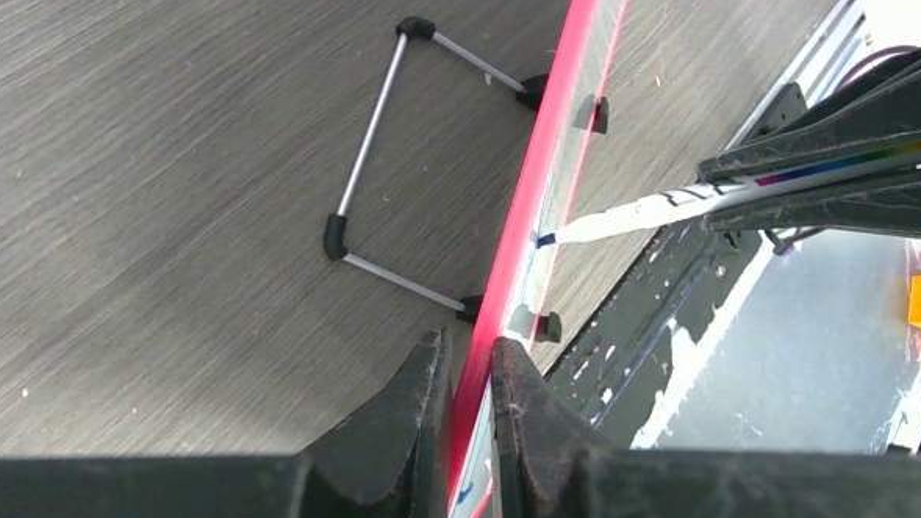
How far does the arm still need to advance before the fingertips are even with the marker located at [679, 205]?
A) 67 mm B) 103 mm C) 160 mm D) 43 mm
A
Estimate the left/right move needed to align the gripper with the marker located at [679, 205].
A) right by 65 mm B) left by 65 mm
A
